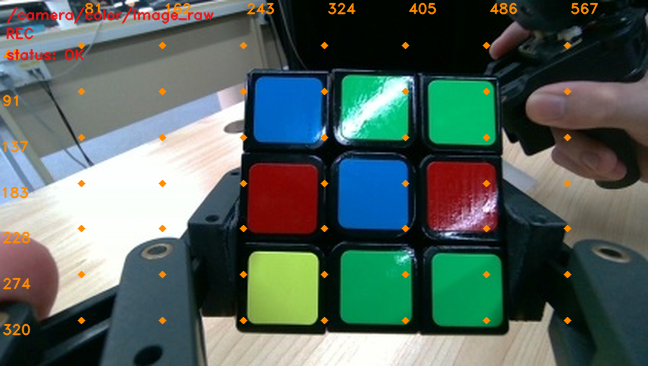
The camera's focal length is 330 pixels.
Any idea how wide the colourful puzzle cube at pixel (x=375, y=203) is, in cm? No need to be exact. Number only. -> 6
